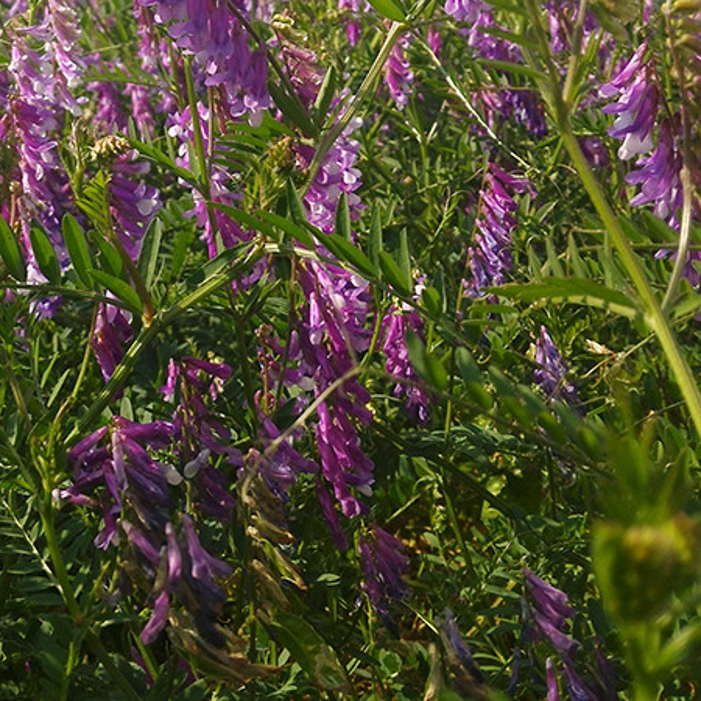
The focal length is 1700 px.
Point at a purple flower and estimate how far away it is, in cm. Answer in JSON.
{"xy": [337, 376], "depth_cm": 43.8}
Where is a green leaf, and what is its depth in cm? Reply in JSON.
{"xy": [570, 295], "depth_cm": 33.4}
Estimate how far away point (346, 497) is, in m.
0.45
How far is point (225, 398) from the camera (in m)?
0.49
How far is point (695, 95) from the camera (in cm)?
34.7
